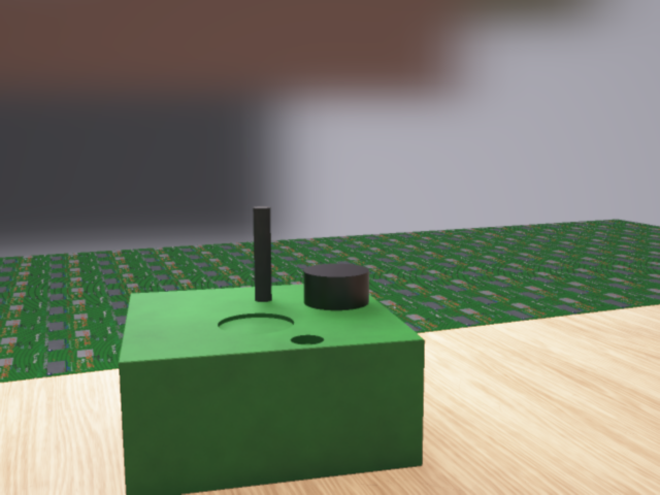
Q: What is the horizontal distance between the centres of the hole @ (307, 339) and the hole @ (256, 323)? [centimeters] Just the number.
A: 5
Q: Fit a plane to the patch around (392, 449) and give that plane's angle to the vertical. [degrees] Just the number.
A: 0
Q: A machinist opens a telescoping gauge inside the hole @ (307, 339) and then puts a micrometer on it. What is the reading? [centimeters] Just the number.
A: 2
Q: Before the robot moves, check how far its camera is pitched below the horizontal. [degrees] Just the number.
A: 10
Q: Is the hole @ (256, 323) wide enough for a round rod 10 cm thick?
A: no
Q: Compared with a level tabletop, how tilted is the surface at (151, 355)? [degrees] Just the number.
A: 1
